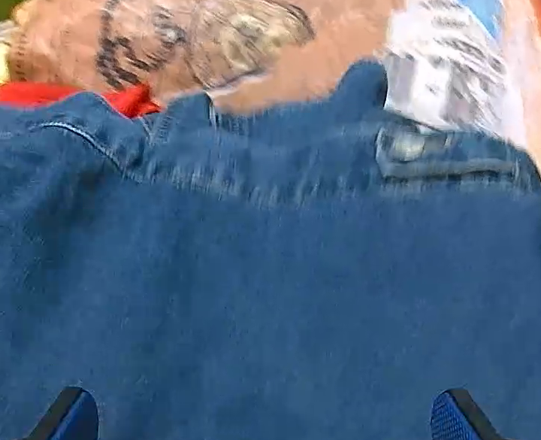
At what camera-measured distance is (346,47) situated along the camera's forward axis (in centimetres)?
38.5

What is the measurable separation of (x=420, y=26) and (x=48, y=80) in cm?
36.3

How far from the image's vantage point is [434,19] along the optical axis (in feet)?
1.223

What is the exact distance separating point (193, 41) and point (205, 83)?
47mm

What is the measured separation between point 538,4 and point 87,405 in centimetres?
54.7

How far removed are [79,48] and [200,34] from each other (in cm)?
12.5

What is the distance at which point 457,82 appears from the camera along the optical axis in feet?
1.096

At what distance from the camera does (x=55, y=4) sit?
429 millimetres

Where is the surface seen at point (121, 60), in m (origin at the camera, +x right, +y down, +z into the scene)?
(-0.149, -0.165, 0.435)

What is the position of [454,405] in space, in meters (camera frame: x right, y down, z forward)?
(0.044, 0.042, 0.096)

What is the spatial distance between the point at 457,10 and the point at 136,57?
1.027 ft

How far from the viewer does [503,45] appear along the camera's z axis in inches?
14.20

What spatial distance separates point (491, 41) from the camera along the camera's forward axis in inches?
14.09

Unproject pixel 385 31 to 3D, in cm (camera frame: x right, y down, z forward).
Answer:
(10.3, -17.1, 38.4)

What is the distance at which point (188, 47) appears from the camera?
17.30 inches

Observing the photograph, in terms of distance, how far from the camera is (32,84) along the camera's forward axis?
1.369 ft

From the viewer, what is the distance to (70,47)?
0.422 m
